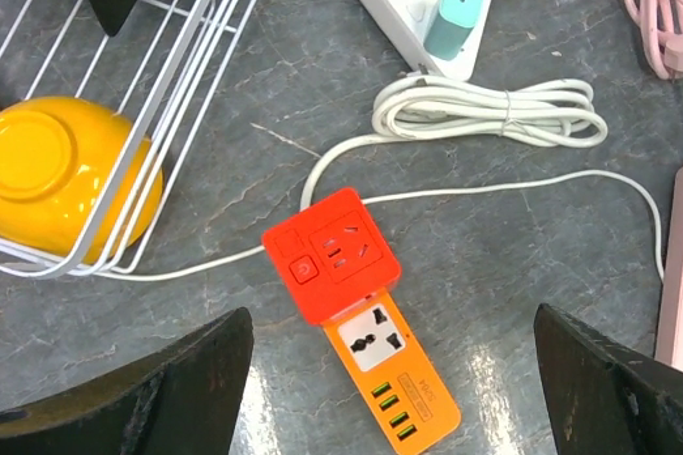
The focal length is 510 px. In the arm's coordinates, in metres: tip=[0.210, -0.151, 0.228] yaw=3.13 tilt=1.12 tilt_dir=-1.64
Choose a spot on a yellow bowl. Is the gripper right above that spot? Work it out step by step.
Yellow bowl: pixel (60, 171)
Where the gripper would land: (363, 355)
Gap right in the picture ≈ -0.174 m
Gap up in the picture ≈ 0.097 m
Picture right, in the arm's axes = (cos(yaw), sin(yaw)) = (cos(3.13), sin(3.13)) = (-1.000, 0.012)
Picture up, in the arm's axes = (-sin(yaw), cos(yaw)) = (-0.012, -1.000)
Move = gap right · picture right + gap up · picture up = -0.174 · (-1.000, 0.012) + 0.097 · (-0.012, -1.000) = (0.173, -0.099) m
Target = tip + move = (0.210, -0.151) + (0.173, -0.099) = (0.383, -0.250) m
Distance to move = √(0.173² + (-0.099)²) = 0.199 m
Lined up (within 0.02 m)? 0.199 ≥ 0.02, so no
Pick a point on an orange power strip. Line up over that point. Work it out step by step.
Orange power strip: pixel (400, 379)
Where the gripper would land: (363, 355)
Gap right in the picture ≈ 0.023 m
Gap up in the picture ≈ -0.016 m
Picture right, in the arm's axes = (cos(yaw), sin(yaw)) = (cos(3.13), sin(3.13)) = (-1.000, 0.012)
Picture up, in the arm's axes = (-sin(yaw), cos(yaw)) = (-0.012, -1.000)
Move = gap right · picture right + gap up · picture up = 0.023 · (-1.000, 0.012) + (-0.016) · (-0.012, -1.000) = (-0.023, 0.016) m
Target = tip + move = (0.210, -0.151) + (-0.023, 0.016) = (0.187, -0.135) m
Distance to move = √((-0.023)² + 0.016²) = 0.028 m
Already lined up (within 0.02 m)? 0.028 ≥ 0.02, so no
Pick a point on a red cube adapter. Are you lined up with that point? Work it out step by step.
Red cube adapter: pixel (333, 255)
Where the gripper would land: (363, 355)
Gap right in the picture ≈ -0.021 m
Gap up in the picture ≈ 0.050 m
Picture right, in the arm's axes = (cos(yaw), sin(yaw)) = (cos(3.13), sin(3.13)) = (-1.000, 0.012)
Picture up, in the arm's axes = (-sin(yaw), cos(yaw)) = (-0.012, -1.000)
Move = gap right · picture right + gap up · picture up = -0.021 · (-1.000, 0.012) + 0.050 · (-0.012, -1.000) = (0.020, -0.050) m
Target = tip + move = (0.210, -0.151) + (0.020, -0.050) = (0.230, -0.201) m
Distance to move = √(0.020² + (-0.050)²) = 0.054 m
Lined up (within 0.02 m)? 0.054 ≥ 0.02, so no
